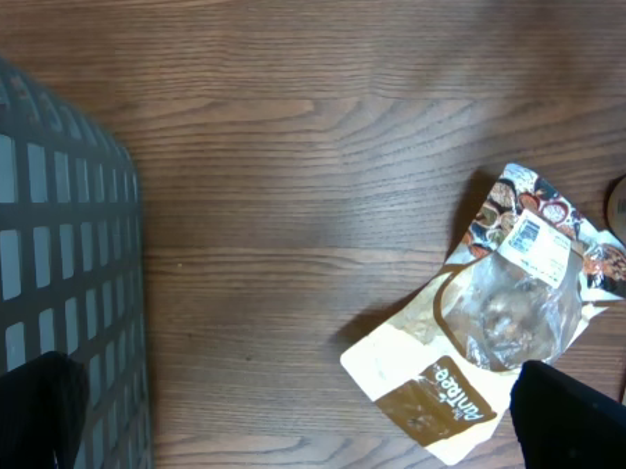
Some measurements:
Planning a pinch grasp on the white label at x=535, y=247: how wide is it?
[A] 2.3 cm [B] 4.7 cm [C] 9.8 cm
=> B
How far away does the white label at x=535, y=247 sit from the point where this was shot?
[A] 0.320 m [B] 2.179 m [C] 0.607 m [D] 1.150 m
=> A
